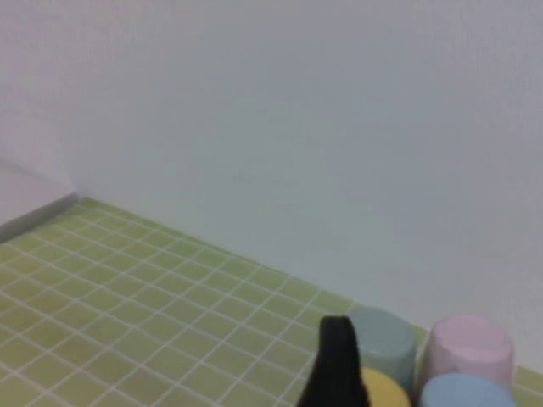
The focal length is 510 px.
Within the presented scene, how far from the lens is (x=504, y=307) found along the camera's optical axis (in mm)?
541

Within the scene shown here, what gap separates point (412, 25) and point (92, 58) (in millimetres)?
439

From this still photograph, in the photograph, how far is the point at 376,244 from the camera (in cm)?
59.6

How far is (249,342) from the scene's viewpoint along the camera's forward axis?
57.5 cm

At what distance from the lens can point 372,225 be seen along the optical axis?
0.588 meters

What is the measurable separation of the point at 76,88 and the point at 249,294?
39.3cm

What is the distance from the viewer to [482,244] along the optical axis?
52.7 centimetres

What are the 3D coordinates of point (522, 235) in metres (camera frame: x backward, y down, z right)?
(-0.501, 0.025, 0.249)

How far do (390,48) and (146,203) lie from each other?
43.9 cm

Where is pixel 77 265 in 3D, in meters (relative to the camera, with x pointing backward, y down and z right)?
(-0.679, 0.074, -0.246)

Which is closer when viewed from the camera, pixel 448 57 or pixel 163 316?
pixel 448 57

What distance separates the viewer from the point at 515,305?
1.750 feet

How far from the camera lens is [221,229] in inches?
28.36

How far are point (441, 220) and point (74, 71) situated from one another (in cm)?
53.8

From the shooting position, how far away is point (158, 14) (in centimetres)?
62.2

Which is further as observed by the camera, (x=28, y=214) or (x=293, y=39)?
(x=28, y=214)

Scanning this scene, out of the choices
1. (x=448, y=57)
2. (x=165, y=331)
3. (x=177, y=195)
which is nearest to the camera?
(x=448, y=57)

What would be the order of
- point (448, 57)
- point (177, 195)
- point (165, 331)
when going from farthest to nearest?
1. point (177, 195)
2. point (165, 331)
3. point (448, 57)

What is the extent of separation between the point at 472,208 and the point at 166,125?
1.308 ft

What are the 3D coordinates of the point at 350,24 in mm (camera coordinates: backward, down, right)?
(-510, -184, 85)

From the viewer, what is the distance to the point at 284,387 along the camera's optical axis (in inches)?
20.44

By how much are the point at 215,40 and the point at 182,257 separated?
293 millimetres
